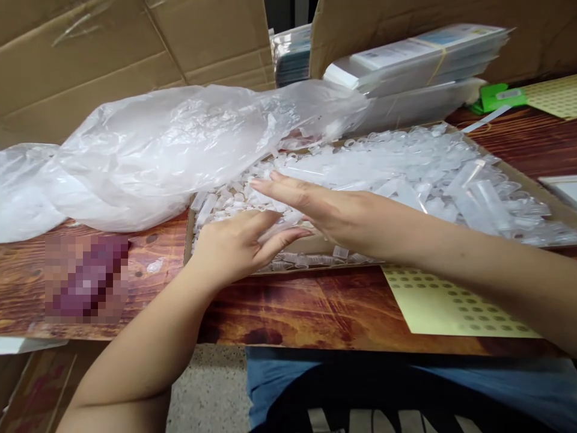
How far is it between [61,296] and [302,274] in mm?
384

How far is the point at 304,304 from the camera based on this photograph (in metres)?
0.251

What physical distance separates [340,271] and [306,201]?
17.7cm

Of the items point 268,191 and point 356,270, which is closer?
point 268,191

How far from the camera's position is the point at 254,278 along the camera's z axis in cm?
27.0

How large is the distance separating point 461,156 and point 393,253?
0.262 metres

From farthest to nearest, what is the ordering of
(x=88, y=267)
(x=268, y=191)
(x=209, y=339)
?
1. (x=88, y=267)
2. (x=209, y=339)
3. (x=268, y=191)

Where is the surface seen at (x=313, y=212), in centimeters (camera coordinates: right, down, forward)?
(1.7, -0.4, 15.5)

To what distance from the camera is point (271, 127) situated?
22.2cm

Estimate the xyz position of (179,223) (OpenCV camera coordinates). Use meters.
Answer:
(-0.204, 0.018, 0.325)

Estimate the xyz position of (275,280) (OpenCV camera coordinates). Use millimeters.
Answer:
(-19, 117, 269)

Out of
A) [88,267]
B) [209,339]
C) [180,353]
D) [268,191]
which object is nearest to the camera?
[268,191]

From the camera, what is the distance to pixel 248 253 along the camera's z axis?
179mm

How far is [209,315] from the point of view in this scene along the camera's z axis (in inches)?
9.51

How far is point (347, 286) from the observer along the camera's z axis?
267mm

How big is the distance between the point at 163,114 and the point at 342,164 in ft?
0.825

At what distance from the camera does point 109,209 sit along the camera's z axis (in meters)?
0.243

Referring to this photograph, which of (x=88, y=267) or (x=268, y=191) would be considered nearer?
(x=268, y=191)

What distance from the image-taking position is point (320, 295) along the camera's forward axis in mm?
257

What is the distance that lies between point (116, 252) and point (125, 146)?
0.281 meters

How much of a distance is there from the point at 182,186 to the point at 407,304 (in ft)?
1.022

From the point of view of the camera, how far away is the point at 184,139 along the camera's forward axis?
0.580ft

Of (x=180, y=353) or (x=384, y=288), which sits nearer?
(x=180, y=353)
